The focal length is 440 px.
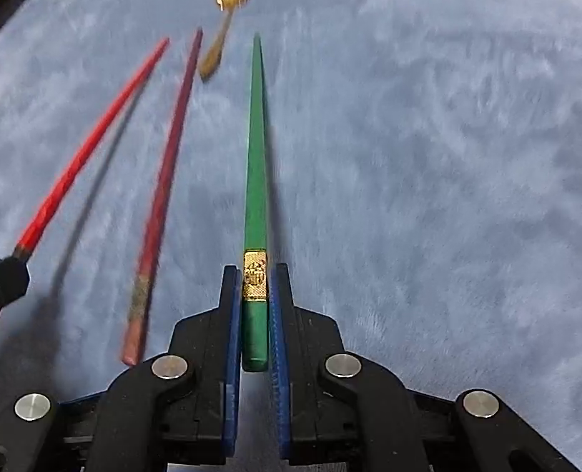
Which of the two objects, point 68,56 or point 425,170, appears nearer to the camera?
point 425,170

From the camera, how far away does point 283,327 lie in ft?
0.306

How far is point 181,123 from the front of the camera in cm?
24.6

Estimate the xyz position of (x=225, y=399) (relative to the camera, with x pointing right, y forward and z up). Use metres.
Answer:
(-0.011, 0.074, -0.029)

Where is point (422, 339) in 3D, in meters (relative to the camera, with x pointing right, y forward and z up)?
(0.049, 0.160, -0.040)

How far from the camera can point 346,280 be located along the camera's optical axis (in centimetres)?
17.9

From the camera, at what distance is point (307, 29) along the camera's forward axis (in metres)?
0.275

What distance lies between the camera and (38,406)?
61mm

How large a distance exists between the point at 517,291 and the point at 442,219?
46mm

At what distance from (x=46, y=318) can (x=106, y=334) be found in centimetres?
3.9

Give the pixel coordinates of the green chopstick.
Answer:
(256,156)

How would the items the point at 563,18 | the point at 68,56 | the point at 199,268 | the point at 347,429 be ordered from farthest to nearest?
the point at 68,56 → the point at 563,18 → the point at 199,268 → the point at 347,429

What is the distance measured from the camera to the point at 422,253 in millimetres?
178

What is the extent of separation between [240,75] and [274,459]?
215 millimetres

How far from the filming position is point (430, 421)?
0.236ft

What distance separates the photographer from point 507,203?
18.0cm

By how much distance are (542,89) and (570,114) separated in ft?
0.076

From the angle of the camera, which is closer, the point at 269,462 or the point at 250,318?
the point at 250,318
